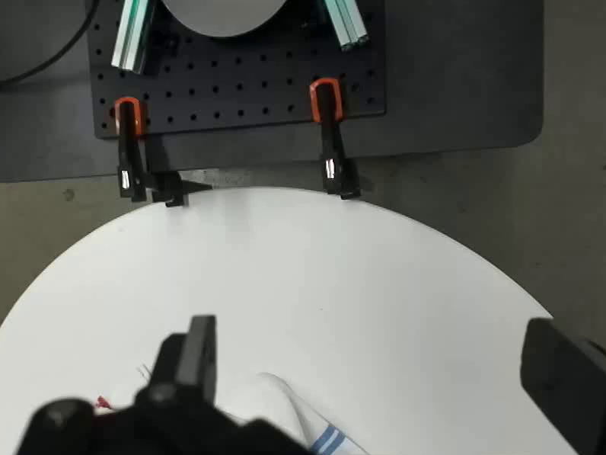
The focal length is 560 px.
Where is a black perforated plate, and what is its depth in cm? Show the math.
Pixel: (216, 84)
Endpoints: (90, 69), (384, 63)
Size in the image = √((384 − 90)² + (69 − 63)²) = 294 px
Actual size ≈ 30.3 cm
Depth = focal length × actual size / size in the image = 560 × 30.3 / 294 = 57.7 cm
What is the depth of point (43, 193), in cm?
157.7
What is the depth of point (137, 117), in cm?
57.6
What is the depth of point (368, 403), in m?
0.68
